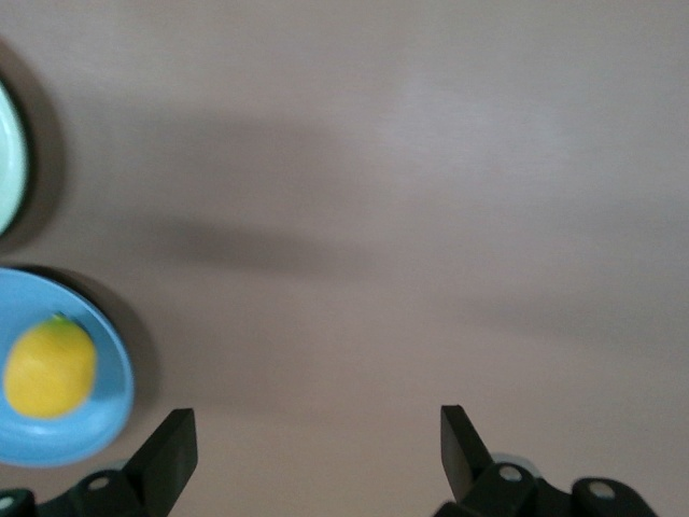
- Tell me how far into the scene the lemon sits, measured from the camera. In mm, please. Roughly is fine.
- Roughly 335 millimeters.
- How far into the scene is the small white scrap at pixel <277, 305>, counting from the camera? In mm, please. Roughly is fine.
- Small white scrap not visible.
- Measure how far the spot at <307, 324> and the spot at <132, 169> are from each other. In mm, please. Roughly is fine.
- Roughly 201 millimeters.
